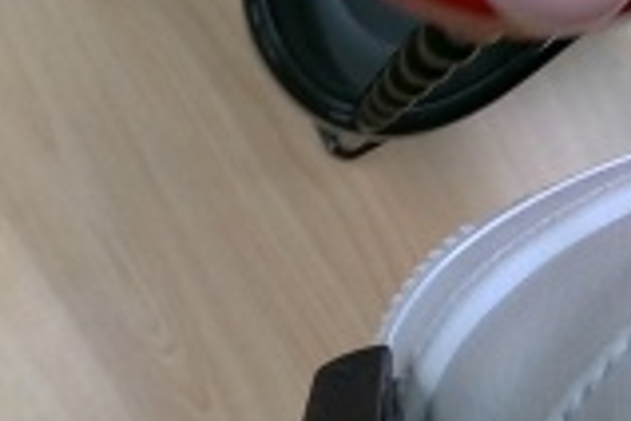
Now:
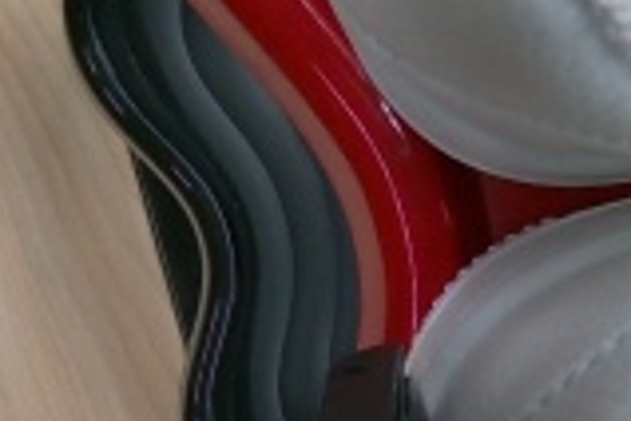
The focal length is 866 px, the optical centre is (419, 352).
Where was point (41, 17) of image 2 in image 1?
out of view
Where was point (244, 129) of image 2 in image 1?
out of view
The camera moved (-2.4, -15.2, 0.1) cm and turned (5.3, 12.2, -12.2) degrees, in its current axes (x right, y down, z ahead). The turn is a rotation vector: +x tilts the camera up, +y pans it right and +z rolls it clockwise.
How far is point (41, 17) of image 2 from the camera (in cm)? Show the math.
Match in image 1: out of view, so can't triangulate
Depth ≈ 40.7 cm
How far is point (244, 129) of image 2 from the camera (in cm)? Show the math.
Match in image 1: out of view, so can't triangulate
Depth ≈ 34.0 cm
